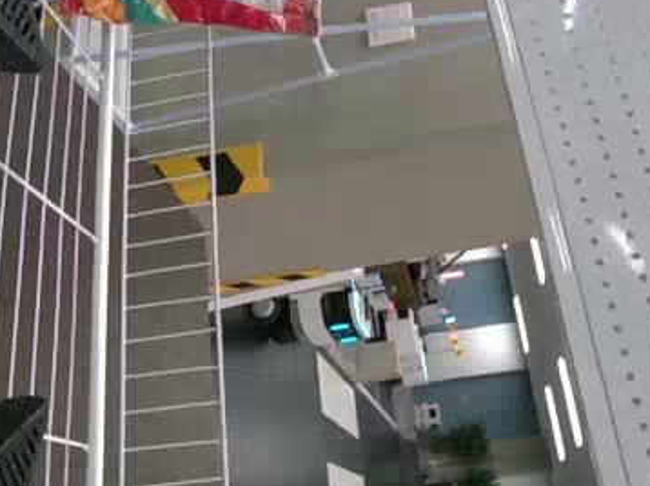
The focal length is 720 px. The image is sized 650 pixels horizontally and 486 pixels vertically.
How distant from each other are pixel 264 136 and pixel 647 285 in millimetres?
1404

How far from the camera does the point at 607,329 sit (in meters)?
0.480

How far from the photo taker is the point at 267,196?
1.892 metres

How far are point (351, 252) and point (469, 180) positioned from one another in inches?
21.29

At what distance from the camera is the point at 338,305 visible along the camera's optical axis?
13.815 feet

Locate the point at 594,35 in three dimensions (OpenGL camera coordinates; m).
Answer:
(0.214, 0.166, -0.565)

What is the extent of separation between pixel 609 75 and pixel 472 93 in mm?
1194

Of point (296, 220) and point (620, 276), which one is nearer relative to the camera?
point (620, 276)

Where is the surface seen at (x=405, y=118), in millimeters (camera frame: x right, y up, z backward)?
(195, 302, -1729)

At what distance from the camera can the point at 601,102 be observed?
0.542m

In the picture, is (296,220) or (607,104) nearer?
(607,104)

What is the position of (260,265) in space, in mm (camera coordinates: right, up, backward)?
(-212, -74, -2355)

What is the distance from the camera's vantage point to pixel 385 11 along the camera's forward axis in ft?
6.095

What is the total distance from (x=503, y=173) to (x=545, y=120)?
54.73 inches

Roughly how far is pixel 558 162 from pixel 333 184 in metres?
1.345

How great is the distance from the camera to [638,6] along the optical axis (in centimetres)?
56.8

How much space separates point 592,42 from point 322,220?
151.4 cm

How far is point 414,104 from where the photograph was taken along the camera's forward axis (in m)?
1.739

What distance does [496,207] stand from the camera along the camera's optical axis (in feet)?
6.840

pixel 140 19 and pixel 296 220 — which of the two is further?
pixel 296 220

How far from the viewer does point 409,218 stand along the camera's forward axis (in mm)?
2098
